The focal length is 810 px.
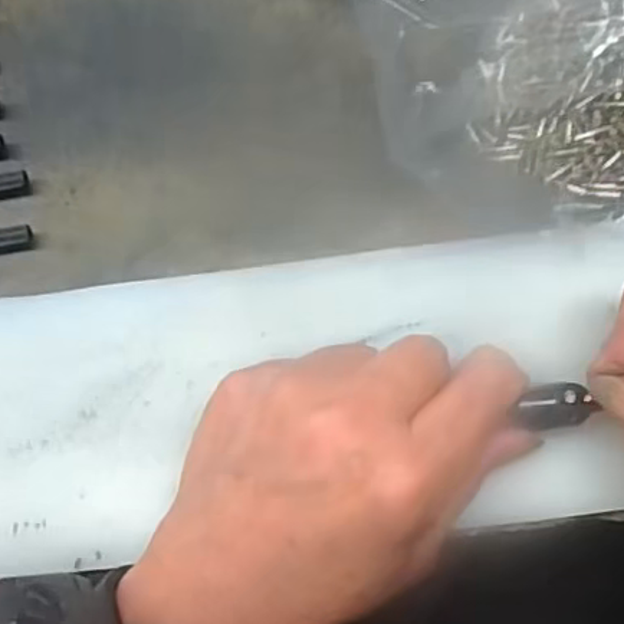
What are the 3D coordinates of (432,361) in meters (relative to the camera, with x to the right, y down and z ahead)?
(0.033, 0.015, 0.232)

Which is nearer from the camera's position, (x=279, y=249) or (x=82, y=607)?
(x=82, y=607)

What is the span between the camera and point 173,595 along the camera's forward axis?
213mm

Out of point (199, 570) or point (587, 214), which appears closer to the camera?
point (199, 570)

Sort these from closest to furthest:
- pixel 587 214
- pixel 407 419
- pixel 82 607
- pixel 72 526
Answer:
pixel 82 607
pixel 407 419
pixel 72 526
pixel 587 214

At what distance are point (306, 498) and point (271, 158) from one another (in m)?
0.13

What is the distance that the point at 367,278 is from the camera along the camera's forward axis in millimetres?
269

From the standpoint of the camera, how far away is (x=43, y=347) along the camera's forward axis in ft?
0.86

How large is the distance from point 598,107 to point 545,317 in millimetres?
73

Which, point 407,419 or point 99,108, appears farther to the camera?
point 99,108

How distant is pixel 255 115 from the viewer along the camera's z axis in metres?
0.29

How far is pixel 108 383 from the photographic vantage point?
26.3cm

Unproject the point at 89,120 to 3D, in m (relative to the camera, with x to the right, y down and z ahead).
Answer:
(-0.079, -0.067, 0.293)

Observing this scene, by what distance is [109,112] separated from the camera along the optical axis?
294 mm

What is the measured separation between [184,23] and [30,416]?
0.491 ft

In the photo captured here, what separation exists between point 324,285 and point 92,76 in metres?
0.12

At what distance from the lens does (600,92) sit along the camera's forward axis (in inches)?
11.22

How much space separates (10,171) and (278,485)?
0.15 metres

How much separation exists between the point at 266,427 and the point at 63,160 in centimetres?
13.5

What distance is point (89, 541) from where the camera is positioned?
25.3 centimetres

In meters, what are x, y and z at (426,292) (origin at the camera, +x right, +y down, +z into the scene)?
(0.036, -0.005, 0.270)

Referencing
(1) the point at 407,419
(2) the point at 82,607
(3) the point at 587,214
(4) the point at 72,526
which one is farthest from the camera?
(3) the point at 587,214

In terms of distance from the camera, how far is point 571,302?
0.26 meters
